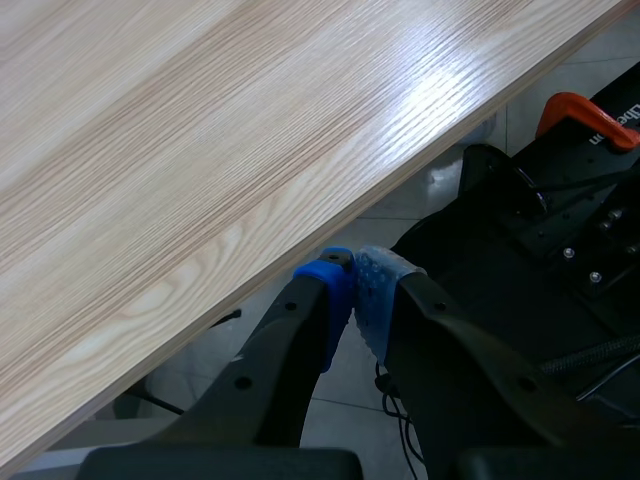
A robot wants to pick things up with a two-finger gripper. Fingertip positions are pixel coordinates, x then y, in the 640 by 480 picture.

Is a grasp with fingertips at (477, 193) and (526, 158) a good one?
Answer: Yes

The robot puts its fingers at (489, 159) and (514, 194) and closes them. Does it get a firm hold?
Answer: No

